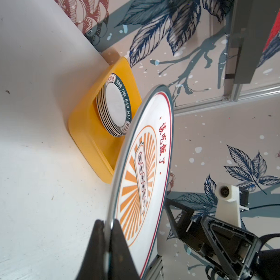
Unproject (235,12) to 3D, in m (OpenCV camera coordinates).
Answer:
(0.158, -0.206, 0.308)

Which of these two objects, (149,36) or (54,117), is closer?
(54,117)

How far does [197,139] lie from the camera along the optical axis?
926 mm

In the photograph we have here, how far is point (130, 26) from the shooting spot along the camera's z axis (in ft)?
1.513

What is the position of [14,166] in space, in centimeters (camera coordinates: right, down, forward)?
(-19.6, 4.0, 21.2)

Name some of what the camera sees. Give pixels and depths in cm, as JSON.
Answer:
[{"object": "orange sunburst plate", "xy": [143, 174], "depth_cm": 17.2}, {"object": "yellow plastic bin", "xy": [91, 145], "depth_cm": 31.3}]

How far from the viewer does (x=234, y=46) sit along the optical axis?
1.244 feet

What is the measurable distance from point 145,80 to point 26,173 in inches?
24.12

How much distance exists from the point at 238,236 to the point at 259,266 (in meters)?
0.097

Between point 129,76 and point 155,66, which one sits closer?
point 129,76

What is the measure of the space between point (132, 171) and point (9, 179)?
202mm

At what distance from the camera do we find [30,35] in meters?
0.260

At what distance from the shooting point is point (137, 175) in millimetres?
153

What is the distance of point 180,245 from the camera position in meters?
0.856

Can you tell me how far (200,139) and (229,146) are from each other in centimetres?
12.4

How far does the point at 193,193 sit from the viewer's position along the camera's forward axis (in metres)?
0.875

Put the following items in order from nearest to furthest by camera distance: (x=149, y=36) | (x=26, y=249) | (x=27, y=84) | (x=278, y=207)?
1. (x=26, y=249)
2. (x=27, y=84)
3. (x=149, y=36)
4. (x=278, y=207)

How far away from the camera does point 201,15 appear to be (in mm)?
478
